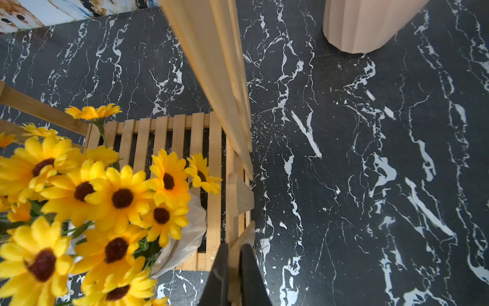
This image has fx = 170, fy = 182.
what sideways move puts the gripper in line with the beige pot seen at (360,23)? Right 162 mm.
Along the approach vector, what's the offset from the TCP to the beige pot seen at (360,23)? ~214 mm.
